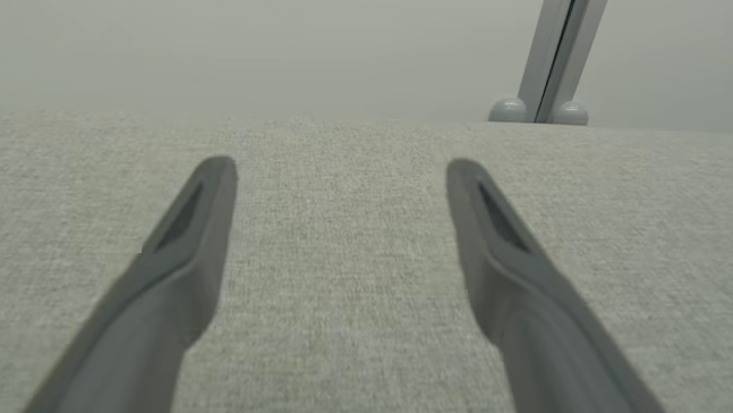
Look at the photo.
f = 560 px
The camera is separated from pixel (211, 31) by 52.8 cm.
Of the pair pixel (280, 33) and pixel (701, 329), the one farther out is pixel (280, 33).
Measured in 3D, the distance from pixel (701, 329) to pixel (211, 31) is 48.4 cm.
